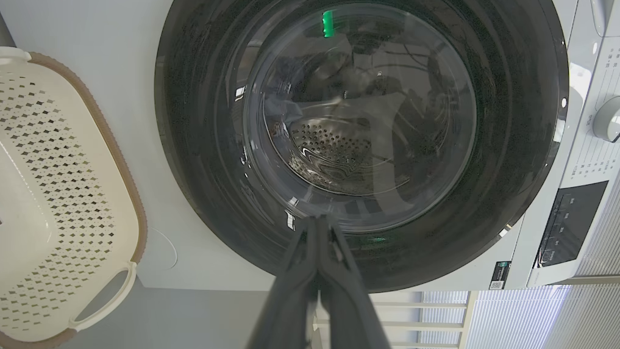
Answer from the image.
**How far off is the surface at <345, 135> from whoever took this picture?**
It's 0.388 m away.

**How far off is the surface at <494, 157> from whoever took this picture?**
It's 0.333 m away.

**How far off is the surface at <270, 5> from whoever took this picture?**
It's 0.292 m away.

